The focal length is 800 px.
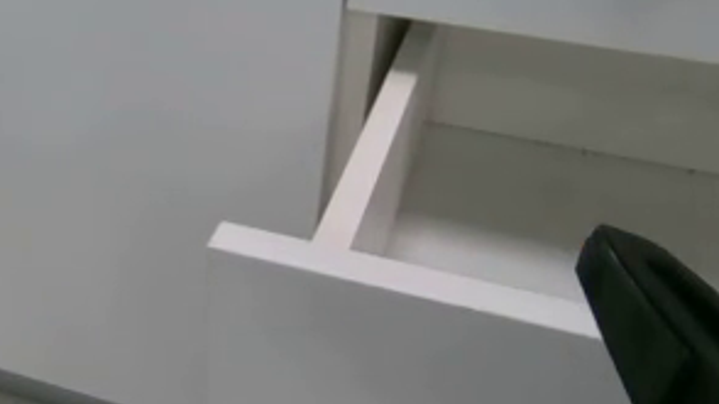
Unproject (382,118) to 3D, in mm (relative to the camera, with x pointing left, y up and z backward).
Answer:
(-10, 46, -468)

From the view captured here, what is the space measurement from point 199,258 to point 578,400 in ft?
1.194

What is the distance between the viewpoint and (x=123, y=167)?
57.5 cm

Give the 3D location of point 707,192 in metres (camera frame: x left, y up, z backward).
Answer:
(-0.267, 0.005, -0.690)

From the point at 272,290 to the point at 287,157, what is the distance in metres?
0.247

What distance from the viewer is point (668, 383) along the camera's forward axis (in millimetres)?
112

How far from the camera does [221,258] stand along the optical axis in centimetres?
30.6

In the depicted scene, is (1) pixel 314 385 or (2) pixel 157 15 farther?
(2) pixel 157 15

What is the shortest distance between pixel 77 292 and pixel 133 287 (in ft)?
0.187

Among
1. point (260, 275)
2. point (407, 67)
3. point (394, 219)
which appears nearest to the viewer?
point (260, 275)

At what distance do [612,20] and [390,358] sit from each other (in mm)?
251

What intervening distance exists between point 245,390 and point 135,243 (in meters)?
0.303

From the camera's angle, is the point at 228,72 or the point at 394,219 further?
the point at 394,219

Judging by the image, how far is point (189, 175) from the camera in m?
0.568

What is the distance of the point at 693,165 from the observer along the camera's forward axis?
2.317 feet

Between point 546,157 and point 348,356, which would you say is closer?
point 348,356

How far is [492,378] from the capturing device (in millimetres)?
310

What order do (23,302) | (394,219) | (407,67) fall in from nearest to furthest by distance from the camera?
(407,67) < (394,219) < (23,302)

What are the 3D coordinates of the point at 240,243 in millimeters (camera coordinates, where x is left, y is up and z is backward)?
(47, -16, -307)

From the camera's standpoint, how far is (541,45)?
26.61 inches

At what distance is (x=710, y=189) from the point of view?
0.693 metres

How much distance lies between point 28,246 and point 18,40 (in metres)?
0.178

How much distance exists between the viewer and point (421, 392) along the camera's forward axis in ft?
1.052
